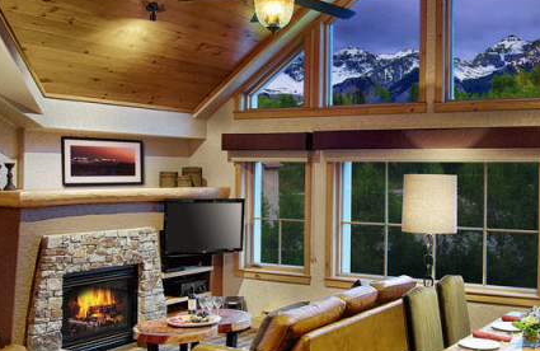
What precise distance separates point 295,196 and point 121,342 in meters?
2.53

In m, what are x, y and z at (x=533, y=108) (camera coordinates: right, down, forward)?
(2.47, -0.63, 6.34)

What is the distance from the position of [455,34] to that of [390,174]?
5.33ft

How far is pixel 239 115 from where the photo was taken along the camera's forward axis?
836cm

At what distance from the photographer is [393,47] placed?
24.2 ft

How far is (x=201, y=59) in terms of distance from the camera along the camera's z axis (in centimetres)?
746

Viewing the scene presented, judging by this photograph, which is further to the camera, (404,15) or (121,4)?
(404,15)

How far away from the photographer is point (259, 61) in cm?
792

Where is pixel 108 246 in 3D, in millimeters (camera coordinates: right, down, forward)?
(-1564, 694, 6965)

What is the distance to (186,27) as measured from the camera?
6750 millimetres

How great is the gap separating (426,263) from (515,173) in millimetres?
1713

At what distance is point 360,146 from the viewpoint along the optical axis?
7.31m

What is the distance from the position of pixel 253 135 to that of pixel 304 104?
703 millimetres

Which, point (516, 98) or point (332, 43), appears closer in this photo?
point (516, 98)

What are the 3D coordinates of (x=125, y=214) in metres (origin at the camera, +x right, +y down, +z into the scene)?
(-1.46, 0.40, 7.26)

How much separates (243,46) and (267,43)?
1.01ft

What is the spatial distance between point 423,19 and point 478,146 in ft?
4.77

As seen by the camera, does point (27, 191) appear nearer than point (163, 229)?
Yes

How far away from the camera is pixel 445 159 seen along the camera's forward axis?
6777 millimetres

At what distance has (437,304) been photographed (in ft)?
15.4

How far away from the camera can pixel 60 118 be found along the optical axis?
6.98m
